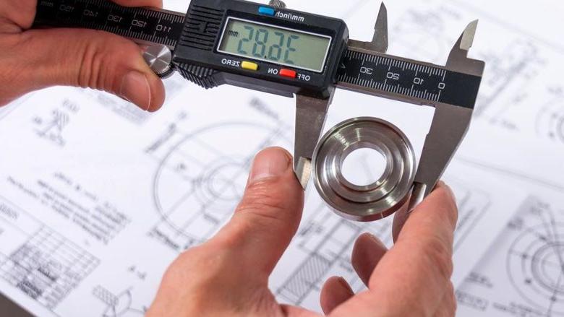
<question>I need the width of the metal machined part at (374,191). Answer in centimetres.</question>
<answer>About 3.8 centimetres, judging by the image.</answer>
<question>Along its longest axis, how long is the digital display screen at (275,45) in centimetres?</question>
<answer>I make the digital display screen at (275,45) about 3.9 centimetres.</answer>
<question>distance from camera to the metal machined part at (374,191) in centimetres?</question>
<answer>The metal machined part at (374,191) sits about 33.6 centimetres away.</answer>
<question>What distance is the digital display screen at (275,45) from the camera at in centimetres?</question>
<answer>About 35.0 centimetres.</answer>
